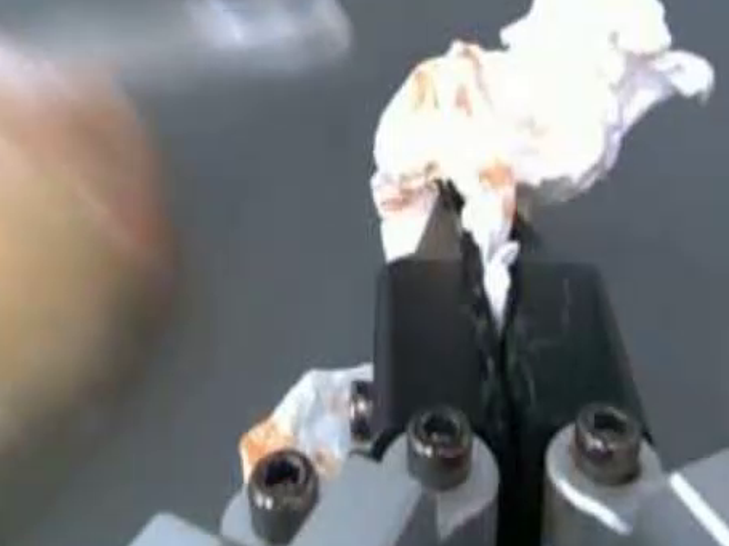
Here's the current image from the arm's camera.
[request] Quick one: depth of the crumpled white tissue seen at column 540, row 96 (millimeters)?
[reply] Depth: 135 millimeters.
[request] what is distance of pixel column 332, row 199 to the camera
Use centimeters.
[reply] The depth is 18.3 centimeters.
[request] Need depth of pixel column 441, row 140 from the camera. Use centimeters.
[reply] It's about 14.0 centimeters away.
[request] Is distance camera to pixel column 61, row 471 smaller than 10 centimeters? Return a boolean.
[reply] False
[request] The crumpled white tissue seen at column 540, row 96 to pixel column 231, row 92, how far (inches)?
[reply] It's about 4.2 inches.
